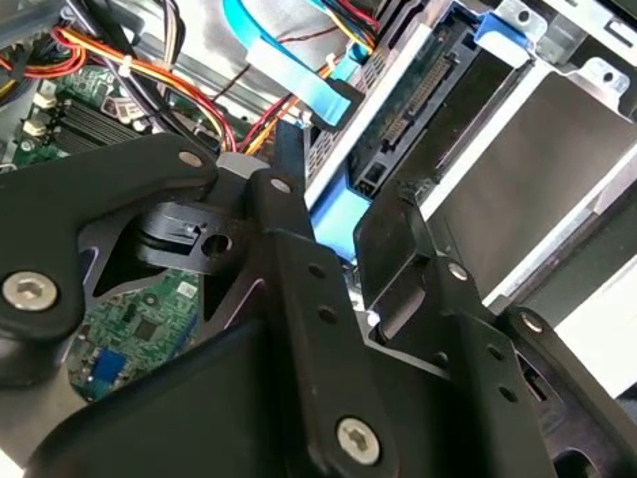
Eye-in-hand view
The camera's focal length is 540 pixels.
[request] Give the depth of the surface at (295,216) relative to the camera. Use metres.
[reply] ~0.108 metres
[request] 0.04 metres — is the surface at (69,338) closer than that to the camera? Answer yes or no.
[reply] no
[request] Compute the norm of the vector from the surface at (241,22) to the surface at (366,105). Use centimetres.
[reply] ~5.7 centimetres
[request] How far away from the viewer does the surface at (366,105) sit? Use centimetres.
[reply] ~19.2 centimetres
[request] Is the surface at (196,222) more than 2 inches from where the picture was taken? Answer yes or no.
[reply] yes
